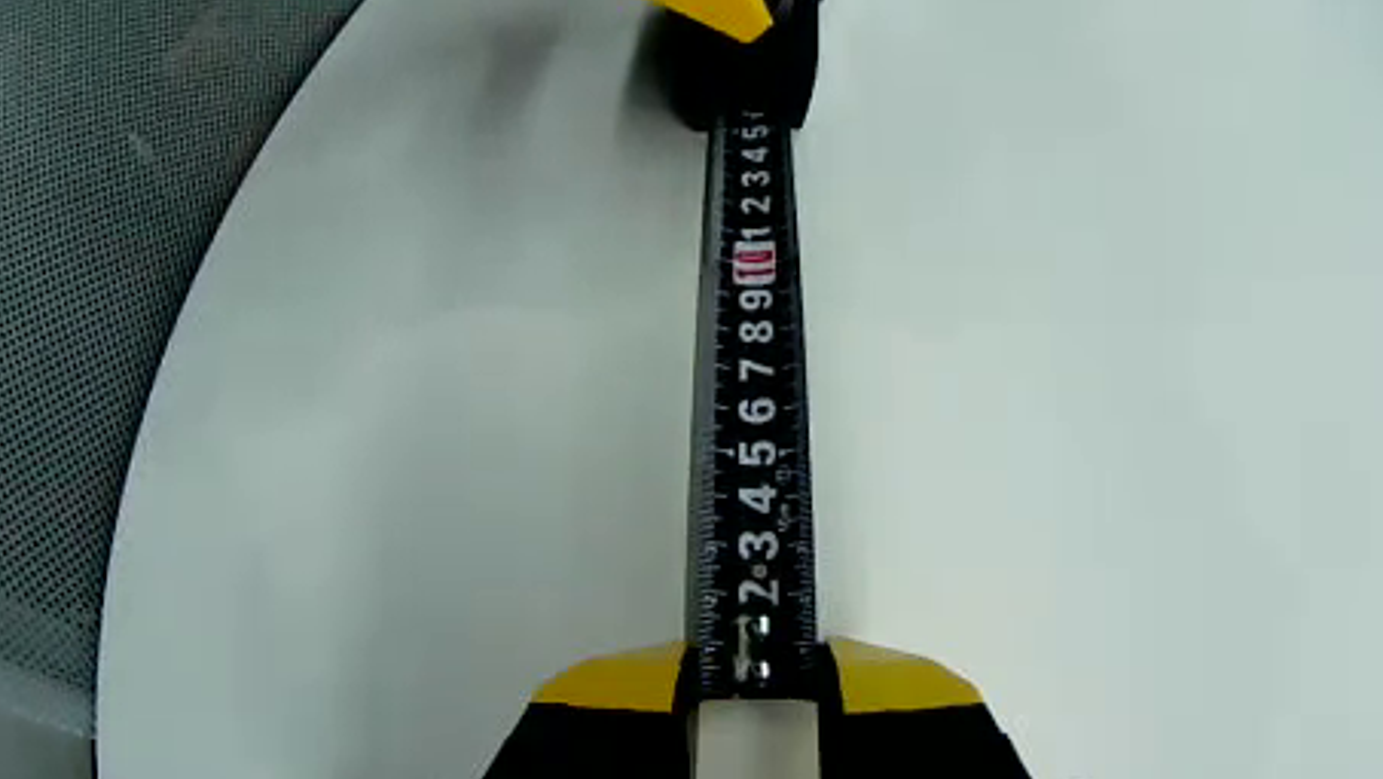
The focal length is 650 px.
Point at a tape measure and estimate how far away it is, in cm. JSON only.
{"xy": [752, 539], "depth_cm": 12.7}
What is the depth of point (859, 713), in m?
0.081
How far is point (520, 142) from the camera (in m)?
0.210
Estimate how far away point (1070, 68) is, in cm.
21.7
